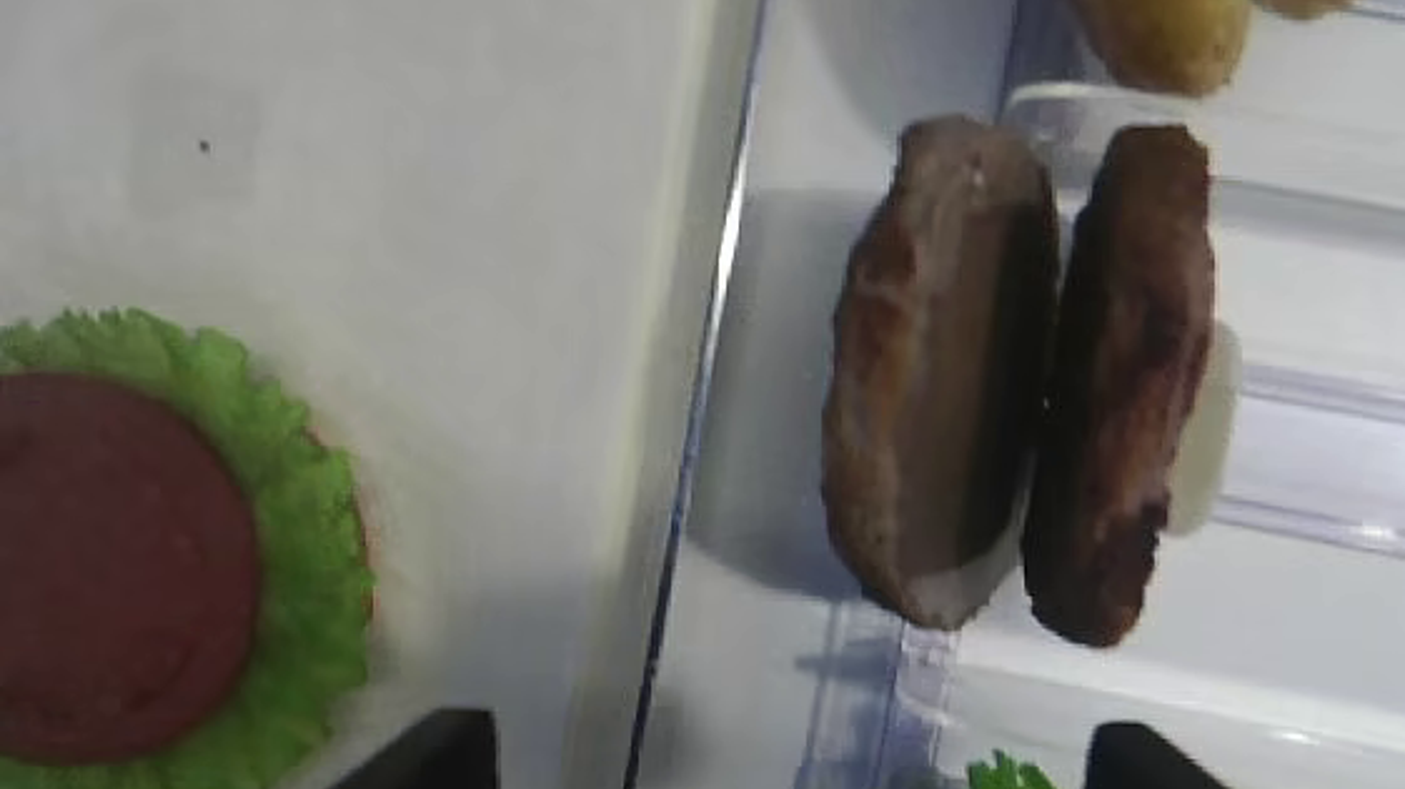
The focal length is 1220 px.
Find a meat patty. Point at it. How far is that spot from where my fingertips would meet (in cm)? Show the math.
Where the fingertips would meet: pixel (804, 778), depth ≈ 12.2 cm
Meat patty: pixel (131, 559), depth ≈ 26.2 cm
Ahead = object depth − fingertip depth = 26.2 − 12.2 = 14.0 cm
Right of the fingertips ≈ -14.4 cm
Down from the fingertips ≈ -1.8 cm
Distance = √(ahead² + right² + down²) = √(14.0² + (-14.4)² + (-1.8)²) = 20.2 cm
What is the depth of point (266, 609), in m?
0.27
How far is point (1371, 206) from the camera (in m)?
0.27
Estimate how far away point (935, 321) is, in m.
0.19
